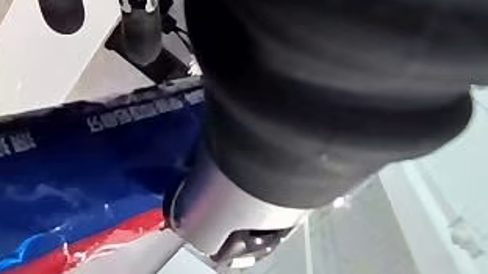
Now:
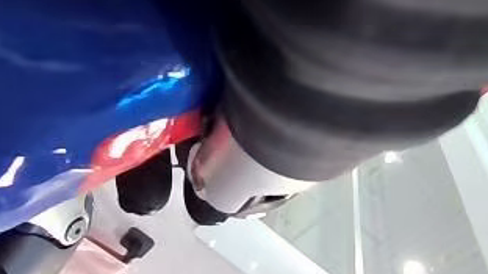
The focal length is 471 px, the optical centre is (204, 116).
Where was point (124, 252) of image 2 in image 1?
out of view
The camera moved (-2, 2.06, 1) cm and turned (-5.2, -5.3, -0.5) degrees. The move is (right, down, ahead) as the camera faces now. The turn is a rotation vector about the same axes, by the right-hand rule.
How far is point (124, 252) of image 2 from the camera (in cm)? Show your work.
In image 1: out of view, so can't triangulate
Depth ≈ 93.3 cm
